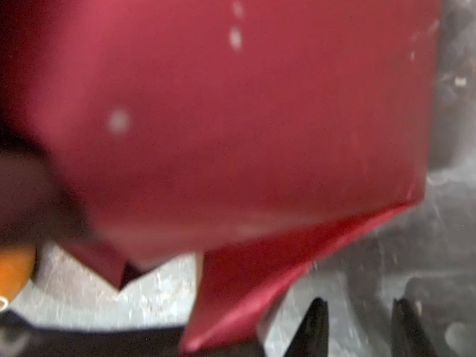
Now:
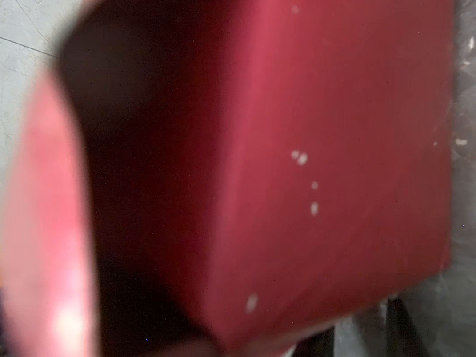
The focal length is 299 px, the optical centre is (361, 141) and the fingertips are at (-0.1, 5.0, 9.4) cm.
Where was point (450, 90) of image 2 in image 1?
[439, 15]
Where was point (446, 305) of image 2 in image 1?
[442, 239]
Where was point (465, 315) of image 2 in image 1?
[461, 247]
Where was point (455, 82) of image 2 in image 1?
[454, 17]
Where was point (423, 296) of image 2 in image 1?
[419, 232]
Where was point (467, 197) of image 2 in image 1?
[465, 135]
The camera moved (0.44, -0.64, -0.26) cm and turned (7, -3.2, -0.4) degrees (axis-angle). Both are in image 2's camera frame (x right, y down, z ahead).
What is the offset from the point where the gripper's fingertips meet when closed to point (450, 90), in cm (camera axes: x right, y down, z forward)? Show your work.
Same point in image 1: (439, 15)
Lens distortion: small, but non-square pixels can throw off triangulation
Estimated depth ≈ 10.3 cm
Right of the camera = (x - centre x) * depth / focal length = (450 - 361) * 10.3 / 299 = 3.1 cm
Down from the camera = (y - centre y) * depth / focal length = (90 - 141) * 10.3 / 299 = -1.8 cm
Offset = (right, down, depth) - fingertips = (3.1, -1.8, 10.3) - (-0.1, 5.0, 9.4) = (3.2, -6.8, 0.9) cm
Between the fingers? no
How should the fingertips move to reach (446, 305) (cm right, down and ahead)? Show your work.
Same point in image 1: (442, 239)
Lens distortion: small, but non-square pixels can throw off triangulation
Estimated depth ≈ 9.0 cm
Right of the camera ≈ 2.6 cm
Down from the camera ≈ 4.6 cm
Offset = (right, down, depth) - fingertips = (2.6, 4.6, 9.0) - (-0.1, 5.0, 9.4) = (2.7, -0.4, -0.4) cm
Between the fingers? maybe
